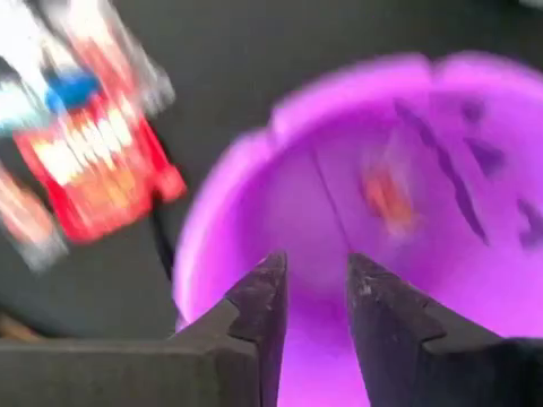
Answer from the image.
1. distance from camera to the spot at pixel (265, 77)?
Close to 24.1 cm.
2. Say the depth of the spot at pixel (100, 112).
Somewhere near 23.2 cm.
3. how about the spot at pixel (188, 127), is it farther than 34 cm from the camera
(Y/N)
N.
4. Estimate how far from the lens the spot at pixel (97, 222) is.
24.8 cm or so.
